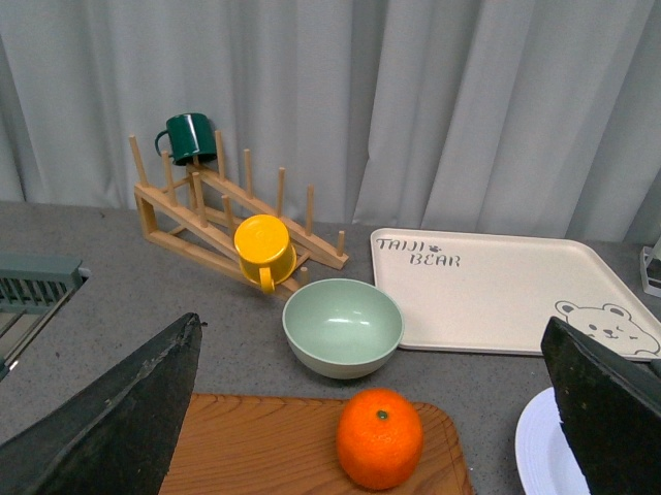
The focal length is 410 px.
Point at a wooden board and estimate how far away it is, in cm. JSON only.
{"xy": [242, 443], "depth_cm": 37.6}
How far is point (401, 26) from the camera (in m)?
0.566
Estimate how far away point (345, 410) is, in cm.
34.9
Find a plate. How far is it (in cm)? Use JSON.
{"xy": [549, 471], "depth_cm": 35.3}
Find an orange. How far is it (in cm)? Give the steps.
Position in the image: (379, 428)
Opposite edges: (337, 438), (422, 438)
Apparent span = 422 - 337 = 85 px
Real span: about 6.9 cm
Depth = focal length * real span / apparent span = 410 * 6.9 / 85 = 33.3 cm
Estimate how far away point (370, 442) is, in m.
0.320
